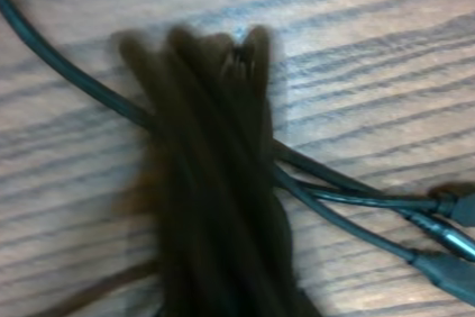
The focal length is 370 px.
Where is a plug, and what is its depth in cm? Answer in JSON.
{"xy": [463, 279], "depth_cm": 14.7}
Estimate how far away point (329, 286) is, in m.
0.14
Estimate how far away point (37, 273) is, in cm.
12.5
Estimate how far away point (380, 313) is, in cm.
14.7
